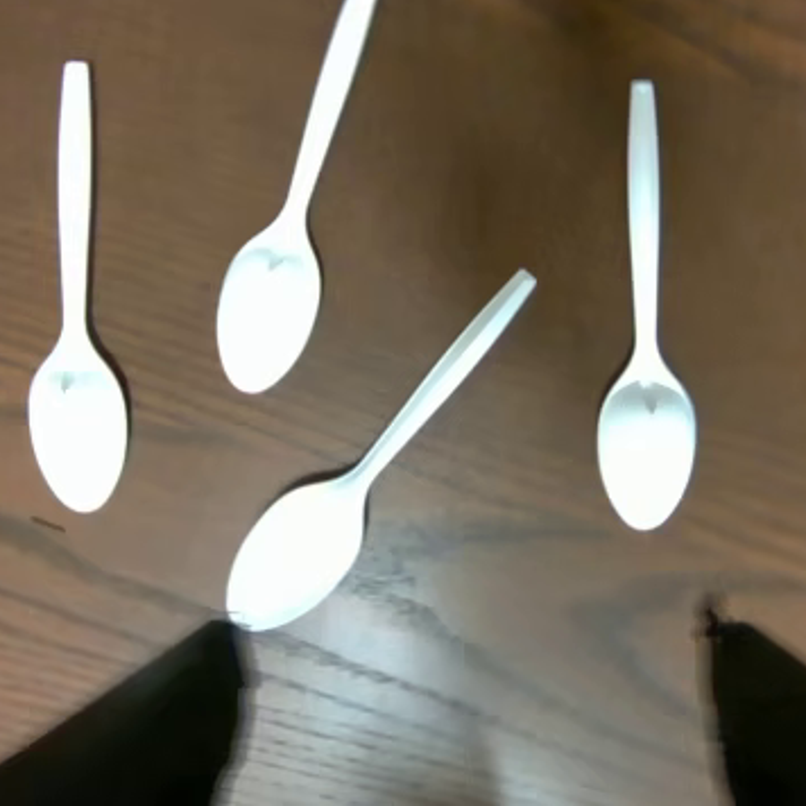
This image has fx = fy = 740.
Relative to the TCP, is the white spoon at column 73, row 406 off to the right? Yes or no?
Answer:
No.
How much more must the gripper move forward for its fingers to be level with the white spoon at column 73, row 406, in inches?
Answer:
7.0 in.
